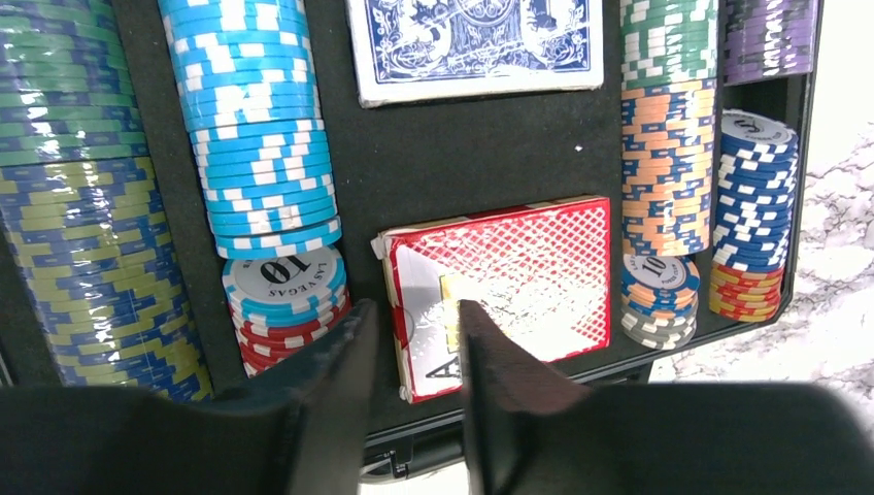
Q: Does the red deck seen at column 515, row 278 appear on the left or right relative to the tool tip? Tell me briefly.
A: My answer: right.
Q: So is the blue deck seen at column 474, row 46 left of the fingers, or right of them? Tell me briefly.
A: Confirmed: right.
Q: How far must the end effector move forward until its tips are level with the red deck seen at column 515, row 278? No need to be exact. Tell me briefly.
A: Still 2 centimeters.
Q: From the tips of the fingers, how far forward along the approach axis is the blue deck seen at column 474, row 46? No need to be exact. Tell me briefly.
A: 6 centimeters ahead.
